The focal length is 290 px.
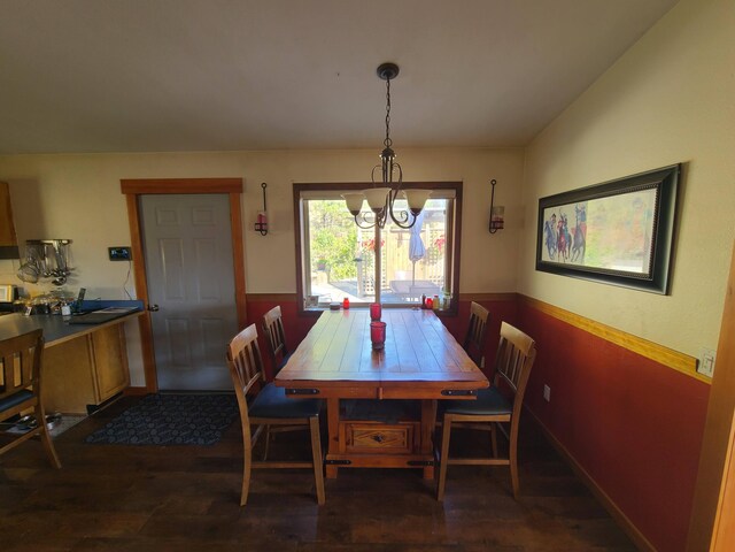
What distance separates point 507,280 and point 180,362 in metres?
3.27

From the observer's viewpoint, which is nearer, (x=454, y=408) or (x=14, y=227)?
(x=454, y=408)

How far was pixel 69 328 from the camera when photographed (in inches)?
87.0

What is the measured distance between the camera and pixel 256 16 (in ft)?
3.91

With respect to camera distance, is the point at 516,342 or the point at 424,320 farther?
the point at 424,320

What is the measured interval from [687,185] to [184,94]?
258 centimetres

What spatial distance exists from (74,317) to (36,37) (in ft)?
6.83

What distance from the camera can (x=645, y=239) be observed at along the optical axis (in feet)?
4.33

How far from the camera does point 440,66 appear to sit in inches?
58.9

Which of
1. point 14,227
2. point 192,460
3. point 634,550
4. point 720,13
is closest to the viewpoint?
point 720,13

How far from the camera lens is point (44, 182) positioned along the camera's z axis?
8.61ft

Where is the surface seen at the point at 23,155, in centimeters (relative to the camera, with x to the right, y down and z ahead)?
(-313, -109, 260)

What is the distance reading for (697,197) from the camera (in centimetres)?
112

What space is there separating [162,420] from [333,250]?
206 centimetres

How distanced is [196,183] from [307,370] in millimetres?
2119

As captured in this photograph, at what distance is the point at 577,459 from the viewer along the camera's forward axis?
1817 mm

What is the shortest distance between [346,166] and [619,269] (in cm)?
209

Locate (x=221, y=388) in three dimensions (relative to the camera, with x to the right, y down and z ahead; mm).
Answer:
(-1466, 1121, 2857)

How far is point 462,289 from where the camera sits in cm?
270

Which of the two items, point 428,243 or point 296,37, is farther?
point 428,243

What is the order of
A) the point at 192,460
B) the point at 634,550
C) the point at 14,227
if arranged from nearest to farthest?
the point at 634,550
the point at 192,460
the point at 14,227

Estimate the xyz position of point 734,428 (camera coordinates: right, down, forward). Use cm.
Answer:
(126, 52, 98)

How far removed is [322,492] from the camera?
159cm
